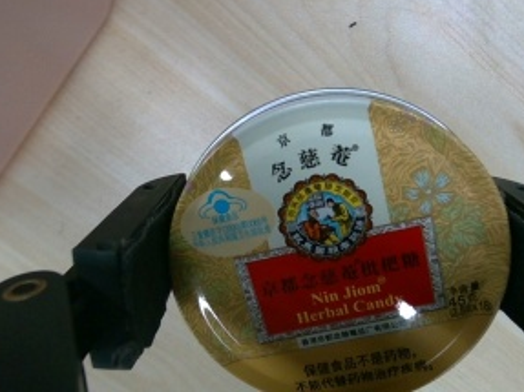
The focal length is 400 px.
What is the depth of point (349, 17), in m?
0.15
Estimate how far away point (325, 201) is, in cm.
6.8
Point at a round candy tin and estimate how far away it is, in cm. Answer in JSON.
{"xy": [340, 230], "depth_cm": 6.9}
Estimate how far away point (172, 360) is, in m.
0.19
